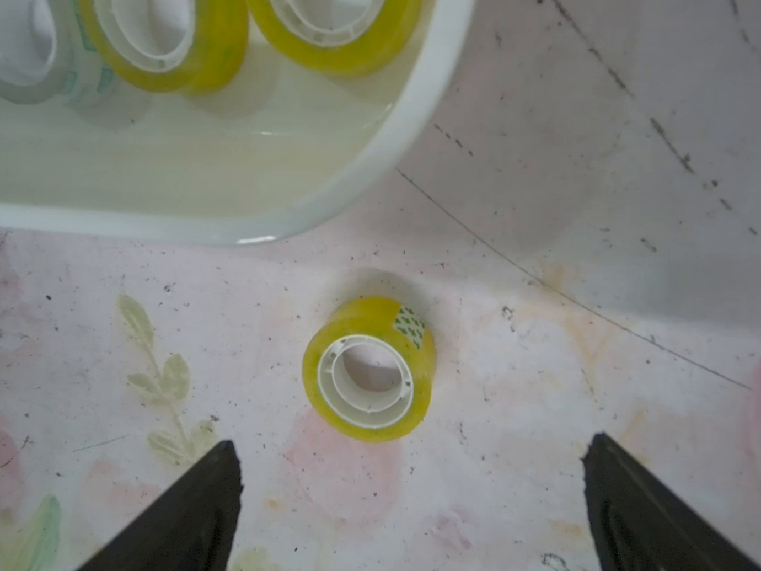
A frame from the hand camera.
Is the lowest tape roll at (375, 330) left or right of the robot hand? left
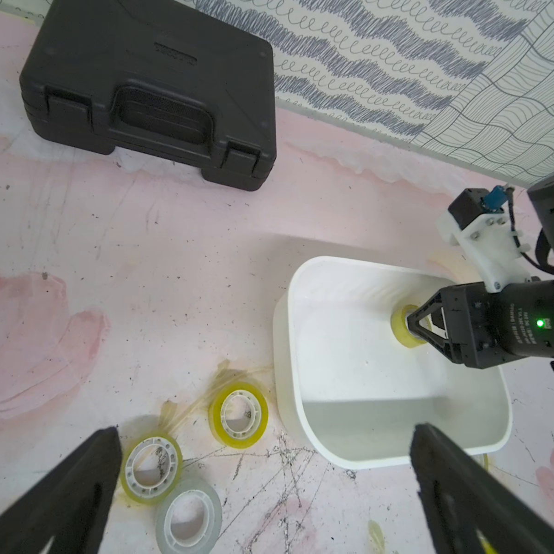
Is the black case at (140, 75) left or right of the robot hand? left
